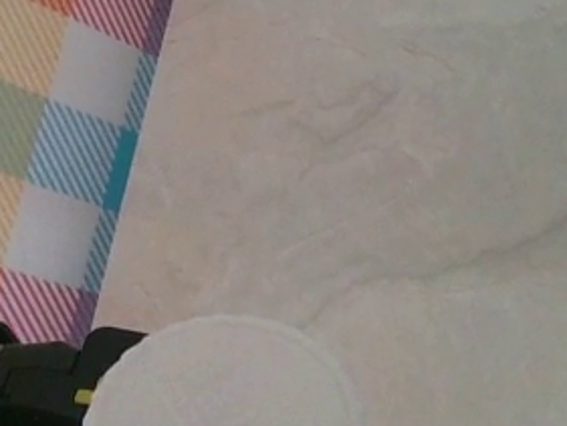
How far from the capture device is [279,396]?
11.2 centimetres

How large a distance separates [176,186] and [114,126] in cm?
18.7

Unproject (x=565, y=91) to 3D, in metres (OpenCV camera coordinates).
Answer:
(0.134, -0.058, 0.409)

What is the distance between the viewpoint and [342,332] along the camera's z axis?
473mm

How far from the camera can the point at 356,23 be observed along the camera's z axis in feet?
1.805

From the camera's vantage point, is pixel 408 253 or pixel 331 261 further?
pixel 331 261

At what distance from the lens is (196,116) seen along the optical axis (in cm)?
67.6

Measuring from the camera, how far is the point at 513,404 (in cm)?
37.8

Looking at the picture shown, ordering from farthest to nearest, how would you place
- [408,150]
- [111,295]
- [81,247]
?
[81,247] → [111,295] → [408,150]

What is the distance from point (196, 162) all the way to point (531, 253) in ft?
1.066

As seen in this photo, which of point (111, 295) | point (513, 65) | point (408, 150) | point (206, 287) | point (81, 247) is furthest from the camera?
point (81, 247)

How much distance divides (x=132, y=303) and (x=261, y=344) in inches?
22.35

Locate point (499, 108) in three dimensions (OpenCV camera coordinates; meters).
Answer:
(0.110, -0.054, 0.437)

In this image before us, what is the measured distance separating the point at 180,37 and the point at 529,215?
43.7cm

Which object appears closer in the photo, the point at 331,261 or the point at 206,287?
the point at 331,261

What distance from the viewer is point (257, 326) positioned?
0.121 metres

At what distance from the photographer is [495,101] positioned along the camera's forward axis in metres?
0.440

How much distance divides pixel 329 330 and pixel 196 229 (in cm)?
18.1

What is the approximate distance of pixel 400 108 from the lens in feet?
1.616

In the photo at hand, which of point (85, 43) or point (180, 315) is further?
point (85, 43)

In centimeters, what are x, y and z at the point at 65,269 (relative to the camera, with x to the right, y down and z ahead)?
(-22.0, 5.7, 77.8)

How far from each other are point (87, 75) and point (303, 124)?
1.087 ft

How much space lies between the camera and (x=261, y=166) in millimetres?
583
